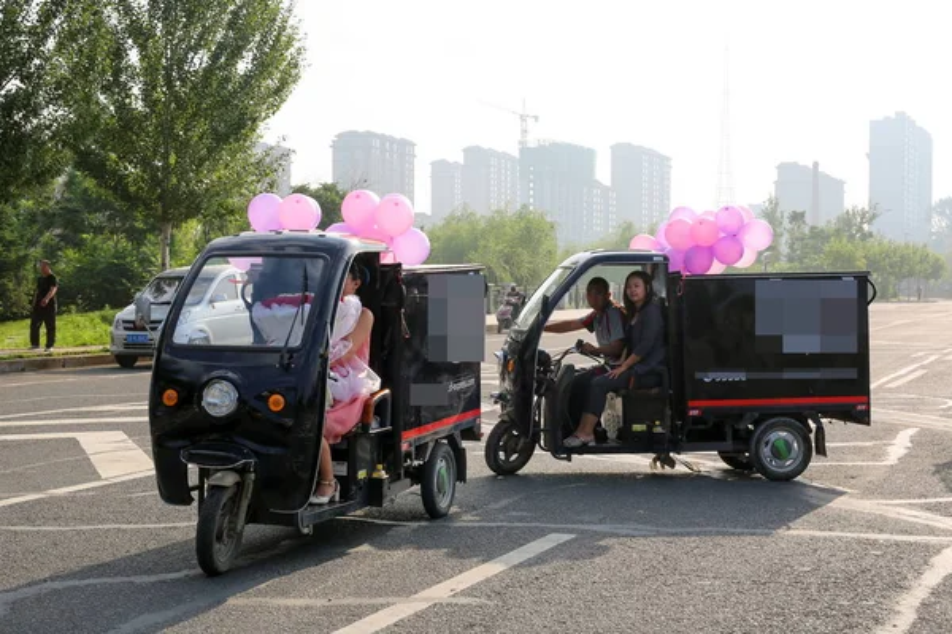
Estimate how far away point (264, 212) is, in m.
10.719
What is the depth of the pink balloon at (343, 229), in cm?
1040.6
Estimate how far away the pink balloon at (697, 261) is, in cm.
1164.1
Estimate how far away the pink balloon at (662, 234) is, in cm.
1174.2
